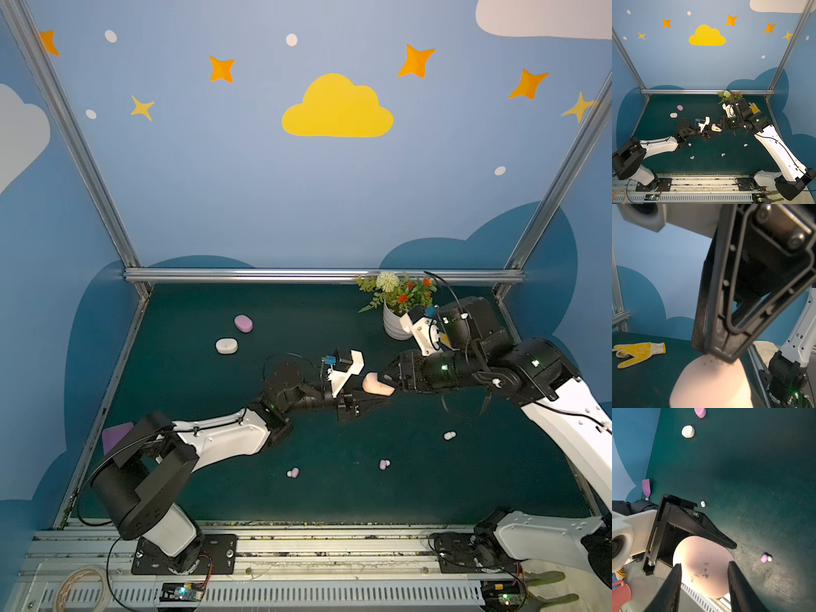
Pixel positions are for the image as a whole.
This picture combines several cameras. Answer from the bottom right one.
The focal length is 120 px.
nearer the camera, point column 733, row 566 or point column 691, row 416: point column 733, row 566
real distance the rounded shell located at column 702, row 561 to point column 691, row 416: 0.594 metres
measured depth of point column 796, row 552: 0.320 metres
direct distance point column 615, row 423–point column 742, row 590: 0.772 metres
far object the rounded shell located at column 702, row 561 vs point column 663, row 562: point column 663, row 562
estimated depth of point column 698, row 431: 0.471 metres
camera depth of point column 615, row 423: 0.487 metres
